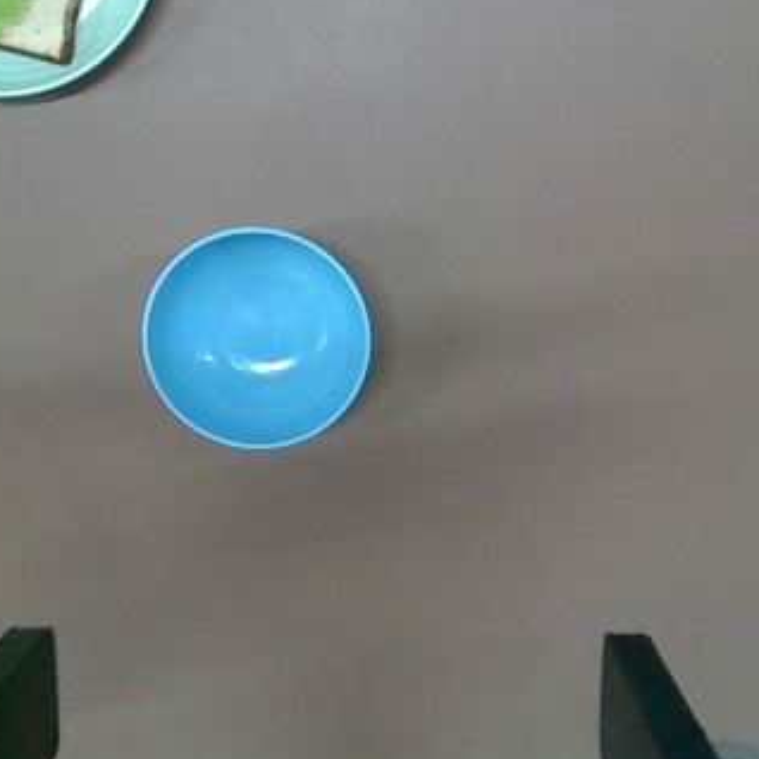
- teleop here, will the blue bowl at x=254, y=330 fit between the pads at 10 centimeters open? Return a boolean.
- false
